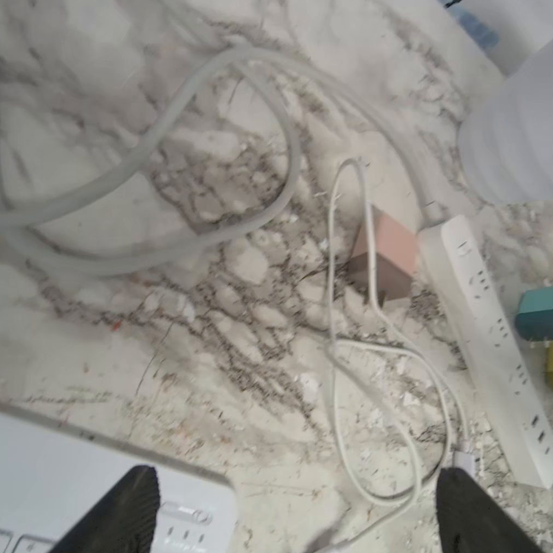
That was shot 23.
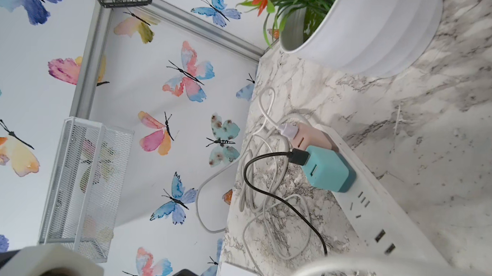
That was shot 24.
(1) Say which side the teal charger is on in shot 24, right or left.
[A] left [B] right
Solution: [B]
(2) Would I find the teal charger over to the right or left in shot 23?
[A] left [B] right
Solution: [B]
